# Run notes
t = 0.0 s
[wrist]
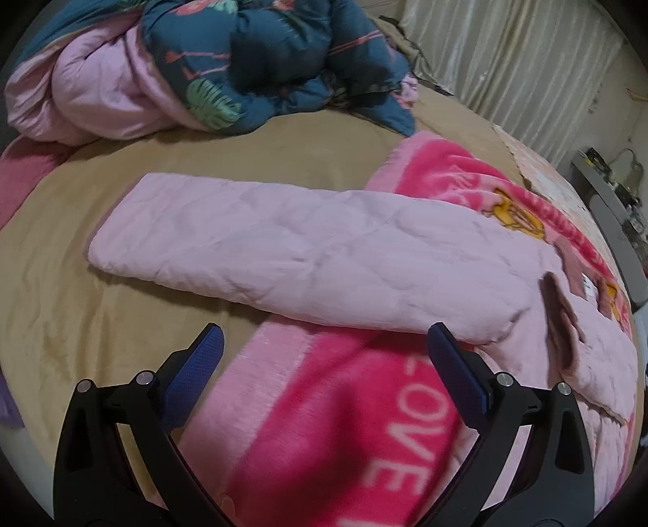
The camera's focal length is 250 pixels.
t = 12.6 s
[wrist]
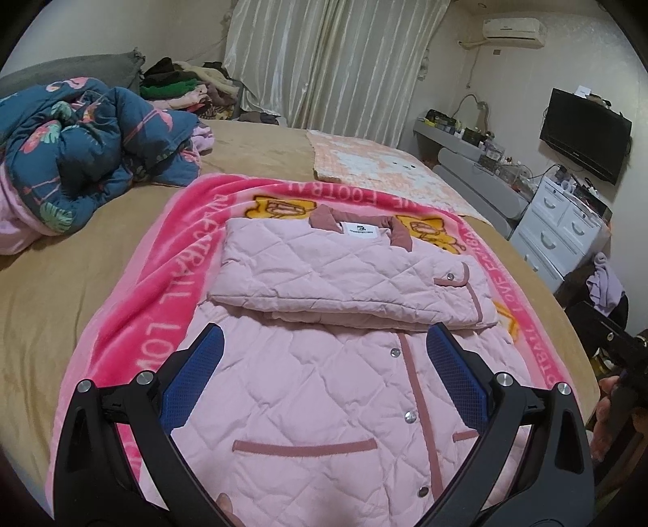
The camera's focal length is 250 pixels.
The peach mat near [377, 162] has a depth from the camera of 119.2 cm.
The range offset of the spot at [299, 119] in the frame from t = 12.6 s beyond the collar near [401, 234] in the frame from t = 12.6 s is 179.2 cm.
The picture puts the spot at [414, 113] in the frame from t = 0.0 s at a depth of 67.4 cm.
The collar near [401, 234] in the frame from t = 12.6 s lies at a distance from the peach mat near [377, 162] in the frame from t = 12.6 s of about 77.8 cm.
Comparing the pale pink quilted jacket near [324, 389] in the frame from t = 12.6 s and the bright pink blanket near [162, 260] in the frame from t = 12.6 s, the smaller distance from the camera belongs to the pale pink quilted jacket.
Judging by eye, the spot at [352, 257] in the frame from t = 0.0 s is 18.7 cm from the camera.
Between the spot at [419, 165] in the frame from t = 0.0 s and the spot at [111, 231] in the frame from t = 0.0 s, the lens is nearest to the spot at [111, 231] in the frame from t = 0.0 s.
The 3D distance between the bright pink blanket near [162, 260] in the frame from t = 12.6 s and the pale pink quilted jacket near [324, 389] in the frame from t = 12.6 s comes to 36.3 cm.
